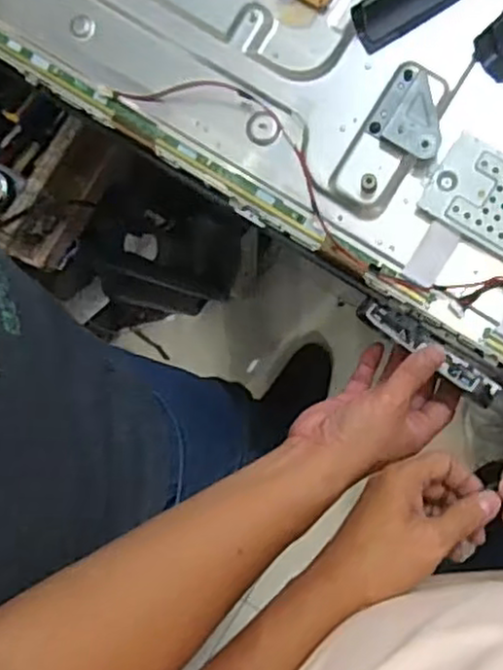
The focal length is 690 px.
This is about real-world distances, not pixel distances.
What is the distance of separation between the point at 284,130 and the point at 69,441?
28.5 cm

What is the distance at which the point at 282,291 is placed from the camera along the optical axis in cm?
131.2

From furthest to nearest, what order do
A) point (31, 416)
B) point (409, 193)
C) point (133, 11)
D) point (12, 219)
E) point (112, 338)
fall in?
point (112, 338), point (12, 219), point (133, 11), point (409, 193), point (31, 416)

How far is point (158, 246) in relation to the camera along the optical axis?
47.39 inches

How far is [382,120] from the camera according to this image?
53.3 cm

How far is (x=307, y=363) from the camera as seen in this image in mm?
1326

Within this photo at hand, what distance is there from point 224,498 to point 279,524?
38 mm

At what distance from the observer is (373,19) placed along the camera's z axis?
0.541 m

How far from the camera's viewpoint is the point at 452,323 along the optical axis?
519 millimetres

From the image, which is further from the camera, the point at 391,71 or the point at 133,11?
the point at 133,11

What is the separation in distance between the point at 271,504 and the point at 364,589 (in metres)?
0.077

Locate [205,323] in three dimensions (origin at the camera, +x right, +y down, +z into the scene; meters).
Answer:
(-0.082, -0.019, 1.364)

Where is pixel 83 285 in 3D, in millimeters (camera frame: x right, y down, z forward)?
(-294, -85, 1309)

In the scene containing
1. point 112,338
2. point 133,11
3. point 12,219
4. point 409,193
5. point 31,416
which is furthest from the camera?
point 112,338

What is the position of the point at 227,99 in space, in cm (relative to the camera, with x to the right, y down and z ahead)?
(-1.6, -18.4, 57.0)

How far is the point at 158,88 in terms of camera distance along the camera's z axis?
58.5 cm

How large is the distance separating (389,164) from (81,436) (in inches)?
11.93

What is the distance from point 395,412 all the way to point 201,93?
0.985 ft

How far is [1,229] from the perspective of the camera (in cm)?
72.9

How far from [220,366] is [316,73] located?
865 mm

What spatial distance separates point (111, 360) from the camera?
57.7cm

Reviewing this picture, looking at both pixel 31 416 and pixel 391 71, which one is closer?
pixel 31 416
